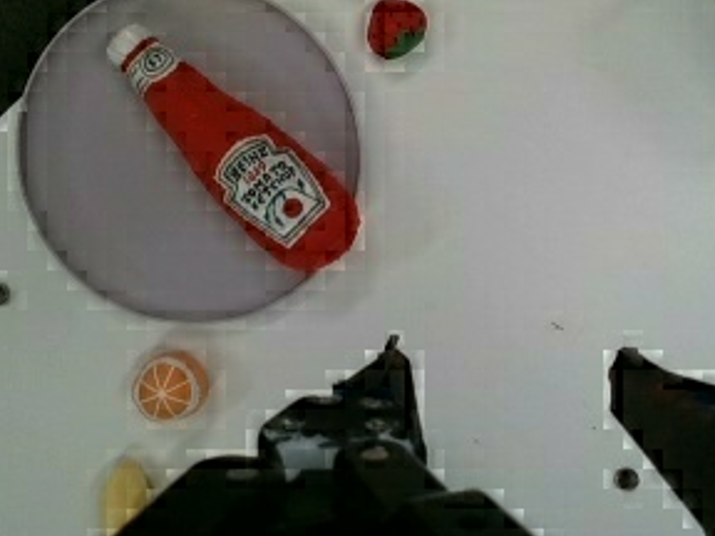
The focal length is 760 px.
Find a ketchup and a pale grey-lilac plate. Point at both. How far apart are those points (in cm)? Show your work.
Ketchup: pixel (239, 167), depth ≈ 49.6 cm
Pale grey-lilac plate: pixel (103, 232), depth ≈ 53.8 cm
Gap in the image plane ≈ 11.0 cm
Depth gap = 53.8 - 49.6 = 4.2 cm
Total distance = √(gap in the image plane² + depth gap²) = √(11.0² + 4.2²) = 11.8 cm
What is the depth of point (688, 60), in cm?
56.8
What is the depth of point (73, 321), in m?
0.55
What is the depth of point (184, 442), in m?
0.55
